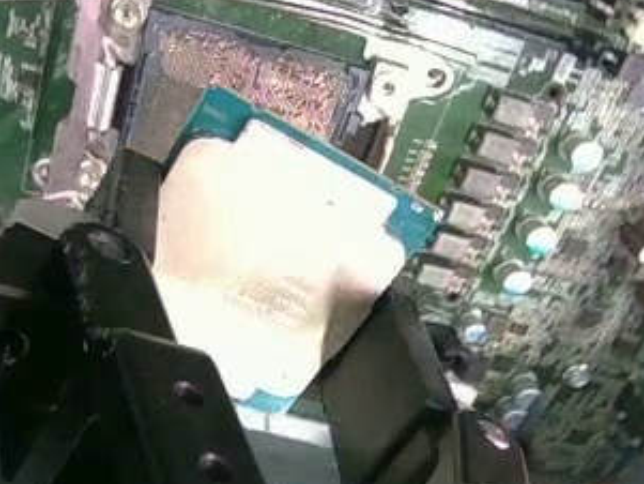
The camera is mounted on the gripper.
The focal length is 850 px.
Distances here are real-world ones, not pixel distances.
> Straight-line distance, the spot at pixel [50, 307] to the spot at pixel [546, 112]?
about 174 mm
> How far away from the viewer does the spot at pixel [379, 206] sit?
about 143 mm
> How far away from the viewer does the spot at pixel [50, 307] sit?
about 102 mm
